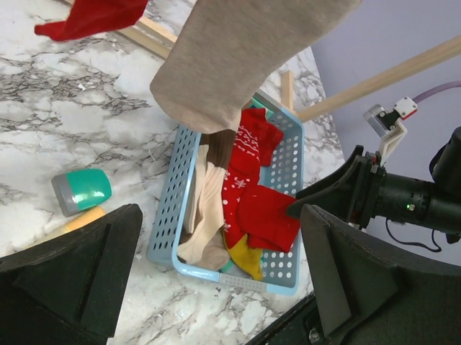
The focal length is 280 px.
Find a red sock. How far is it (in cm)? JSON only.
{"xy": [271, 230], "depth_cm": 40.8}
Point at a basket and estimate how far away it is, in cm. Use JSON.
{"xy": [282, 176], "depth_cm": 49.9}
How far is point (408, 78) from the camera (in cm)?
67.8
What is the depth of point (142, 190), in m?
0.371
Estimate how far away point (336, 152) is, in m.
0.756
